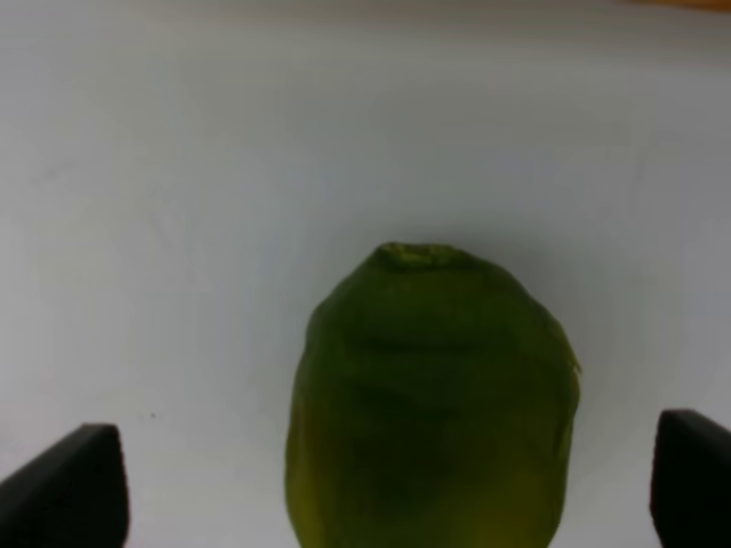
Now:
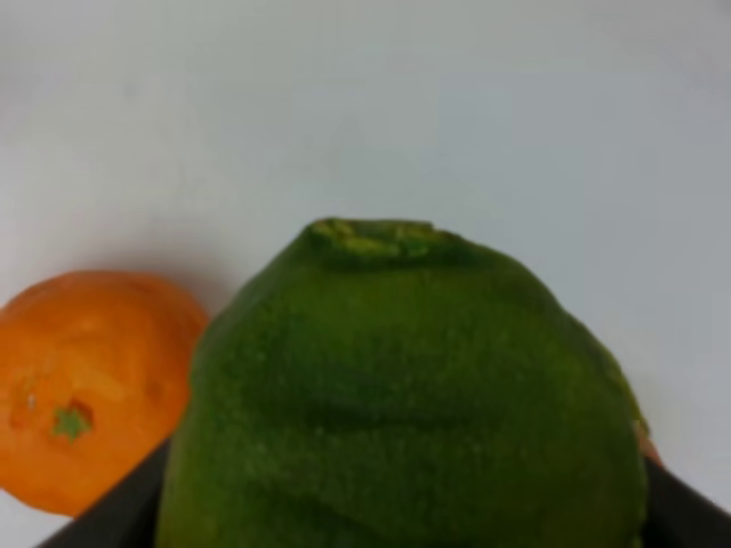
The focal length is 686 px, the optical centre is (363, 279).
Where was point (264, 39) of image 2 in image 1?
[133, 310]
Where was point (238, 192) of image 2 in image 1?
[161, 484]
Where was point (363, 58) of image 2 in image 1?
[247, 287]
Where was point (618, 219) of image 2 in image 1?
[637, 352]
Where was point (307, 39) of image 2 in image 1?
[179, 291]
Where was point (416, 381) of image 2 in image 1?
moved
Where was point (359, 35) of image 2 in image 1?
[233, 265]
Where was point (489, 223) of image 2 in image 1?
hidden
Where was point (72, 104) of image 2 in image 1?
out of view
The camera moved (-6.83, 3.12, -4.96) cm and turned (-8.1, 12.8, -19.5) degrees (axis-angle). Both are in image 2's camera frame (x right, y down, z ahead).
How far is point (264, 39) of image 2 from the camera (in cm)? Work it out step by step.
Match in image 1: (133, 310)
Lens distortion: small
Without the rotation = (133, 310) rotated by (8.1, -12.8, 19.5) degrees = (-35, 96)
Disparity in x = -35 - 264 = -299 px
Pixels from centre = -35 - 363 = -398 px
Depth = (focal length * move right - pixels from centre * move ahead) / disparity = (686 * (-6.83) - (-398) * (-4.96)) / (-299) = (-4685.38 - 1974.08) / (-299) = -6659.46 / (-299) = 22.3 cm
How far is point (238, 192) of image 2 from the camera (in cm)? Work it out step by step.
Match in image 1: (161, 484)
Lens distortion: small
Without the rotation = (161, 484) rotated by (8.1, -12.8, 19.5) degrees = (-57, 288)
Disparity in x = -57 - 238 = -295 px
Pixels from centre = -57 - 363 = -420 px
Depth = (focal length * move right - pixels from centre * move ahead) / disparity = (686 * (-6.83) - (-420) * (-4.96)) / (-295) = (-4685.38 - 2083.2) / (-295) = -6768.58 / (-295) = 22.9 cm
